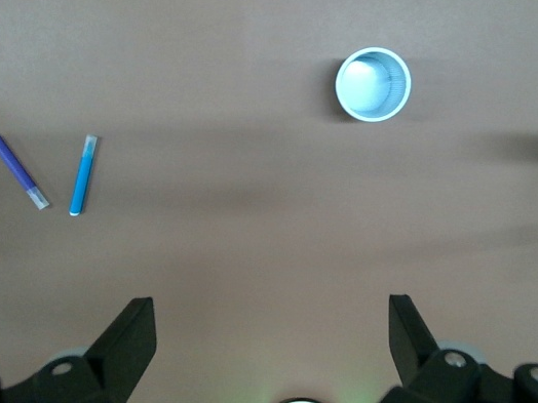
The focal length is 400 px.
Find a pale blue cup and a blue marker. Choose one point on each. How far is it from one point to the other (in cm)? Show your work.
Pale blue cup: at (373, 80), depth: about 56.4 cm
Blue marker: at (89, 144), depth: about 59.6 cm
Difference in the image plane: about 43.0 cm
Depth difference = 59.6 - 56.4 = 3.2 cm
Total distance = sqrt(difference in the image plane^2 + depth difference^2) = sqrt(43.0^2 + 3.2^2) = 43.1 cm
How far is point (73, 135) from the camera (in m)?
0.599
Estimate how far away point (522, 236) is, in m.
0.620
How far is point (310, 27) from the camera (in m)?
0.561
